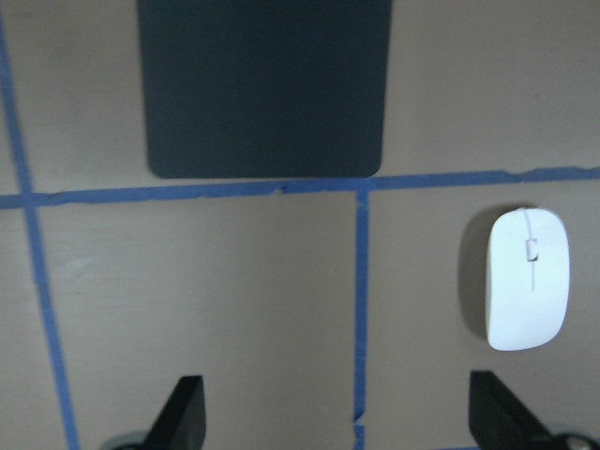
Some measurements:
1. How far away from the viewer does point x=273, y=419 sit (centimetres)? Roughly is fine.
36 cm, roughly.
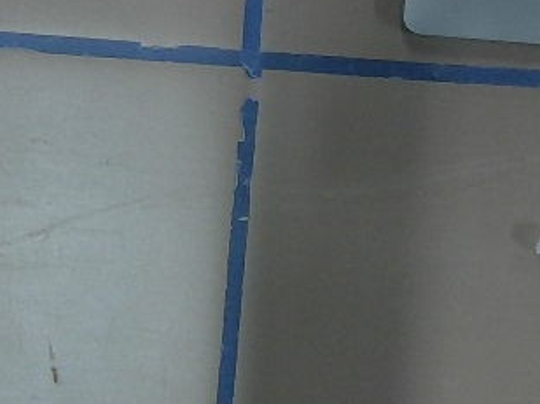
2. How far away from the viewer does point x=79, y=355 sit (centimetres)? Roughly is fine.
47 cm, roughly.
